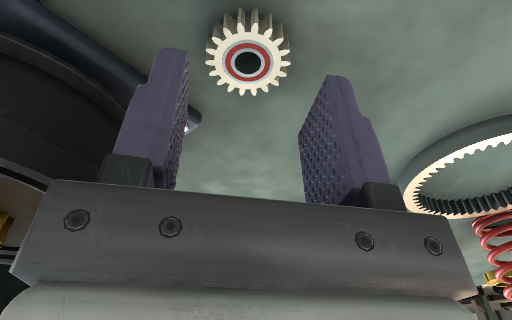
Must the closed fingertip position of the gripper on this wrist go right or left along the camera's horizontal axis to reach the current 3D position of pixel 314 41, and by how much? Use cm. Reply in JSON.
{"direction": "right", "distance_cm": 3.0}

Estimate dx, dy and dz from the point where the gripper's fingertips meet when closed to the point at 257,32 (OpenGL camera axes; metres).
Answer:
(0.003, 0.028, 0.001)

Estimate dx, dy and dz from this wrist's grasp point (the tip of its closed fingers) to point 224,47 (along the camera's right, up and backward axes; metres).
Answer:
(-0.012, 0.024, -0.005)

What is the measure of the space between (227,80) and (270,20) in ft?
0.11

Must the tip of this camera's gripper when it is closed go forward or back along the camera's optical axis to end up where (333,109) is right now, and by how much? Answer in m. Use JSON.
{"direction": "back", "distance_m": 0.021}

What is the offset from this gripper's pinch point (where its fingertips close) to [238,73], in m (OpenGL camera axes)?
(-0.006, 0.016, -0.016)

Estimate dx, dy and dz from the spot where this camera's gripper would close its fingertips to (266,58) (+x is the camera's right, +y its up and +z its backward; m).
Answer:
(0.007, 0.020, -0.009)

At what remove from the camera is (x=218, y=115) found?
18.5cm

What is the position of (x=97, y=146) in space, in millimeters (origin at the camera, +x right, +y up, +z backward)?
(-68, 6, -130)

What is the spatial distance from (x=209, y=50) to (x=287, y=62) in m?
0.04

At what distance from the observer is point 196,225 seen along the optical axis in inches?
2.49

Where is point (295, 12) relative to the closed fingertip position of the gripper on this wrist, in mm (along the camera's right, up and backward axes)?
(20, 39, -5)

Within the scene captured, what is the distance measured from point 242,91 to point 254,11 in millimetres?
38

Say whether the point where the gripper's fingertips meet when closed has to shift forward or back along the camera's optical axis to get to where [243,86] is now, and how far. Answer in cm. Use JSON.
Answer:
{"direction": "forward", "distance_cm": 2.3}

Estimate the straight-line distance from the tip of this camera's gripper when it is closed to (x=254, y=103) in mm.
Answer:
49

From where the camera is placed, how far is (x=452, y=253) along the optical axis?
72 mm

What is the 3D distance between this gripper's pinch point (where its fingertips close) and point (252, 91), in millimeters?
27

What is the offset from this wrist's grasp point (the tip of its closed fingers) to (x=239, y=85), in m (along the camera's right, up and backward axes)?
(-0.006, 0.011, -0.022)

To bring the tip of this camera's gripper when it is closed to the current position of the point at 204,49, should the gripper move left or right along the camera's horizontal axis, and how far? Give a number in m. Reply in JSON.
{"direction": "left", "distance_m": 0.023}

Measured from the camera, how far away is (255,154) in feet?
0.71
